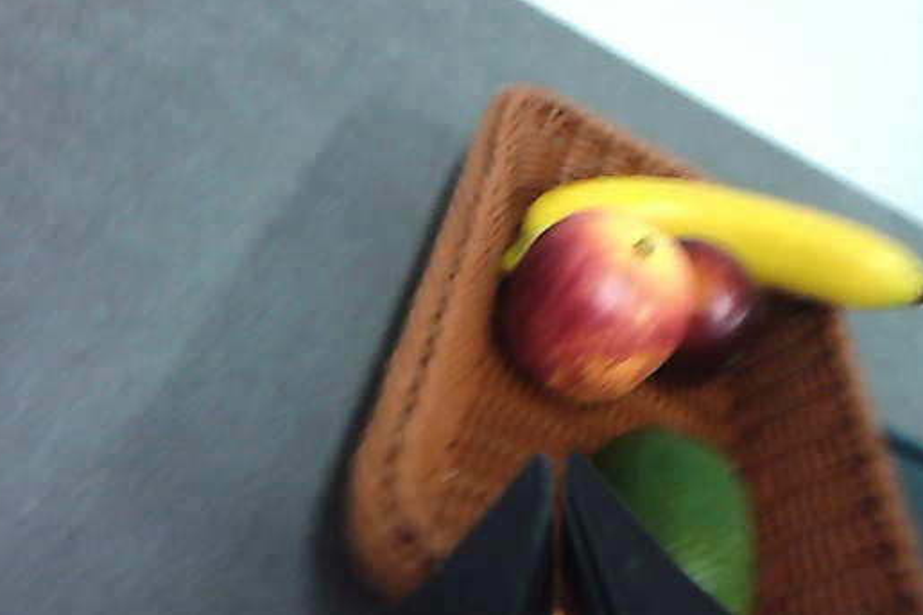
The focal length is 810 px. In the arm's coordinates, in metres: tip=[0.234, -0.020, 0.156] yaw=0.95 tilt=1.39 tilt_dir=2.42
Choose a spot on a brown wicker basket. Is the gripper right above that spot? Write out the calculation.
Brown wicker basket: at (414, 445)
Where the gripper would land: below the picture
Error right in the picture: about -0.007 m
Error up in the picture: about 0.065 m
Picture right, in the arm's axes = (cos(yaw), sin(yaw)) = (cos(0.95), sin(0.95)) = (0.582, 0.813)
Picture up, in the arm's axes = (-sin(yaw), cos(yaw)) = (-0.813, 0.582)
Move = error right * picture right + error up * picture up = -0.007 * (0.582, 0.813) + 0.065 * (-0.813, 0.582) = (-0.057, 0.032) m
Target = tip + move = (0.234, -0.020) + (-0.057, 0.032) = (0.177, 0.012) m
Distance to move = sqrt((-0.057)^2 + 0.032^2) = 0.065 m
Lined up (within 0.02 m)? 0.065 >= 0.02, so no
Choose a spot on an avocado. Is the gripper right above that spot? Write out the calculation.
Avocado: at (687, 513)
Where the gripper would land: below the picture
Error right in the picture: about 0.079 m
Error up in the picture: about 0.081 m
Picture right, in the arm's axes = (cos(yaw), sin(yaw)) = (cos(0.95), sin(0.95)) = (0.582, 0.813)
Picture up, in the arm's axes = (-sin(yaw), cos(yaw)) = (-0.813, 0.582)
Move = error right * picture right + error up * picture up = 0.079 * (0.582, 0.813) + 0.081 * (-0.813, 0.582) = (-0.020, 0.111) m
Target = tip + move = (0.234, -0.020) + (-0.020, 0.111) = (0.214, 0.091) m
Distance to move = sqrt((-0.020)^2 + 0.111^2) = 0.113 m
Lined up (within 0.02 m)? 0.113 >= 0.02, so no
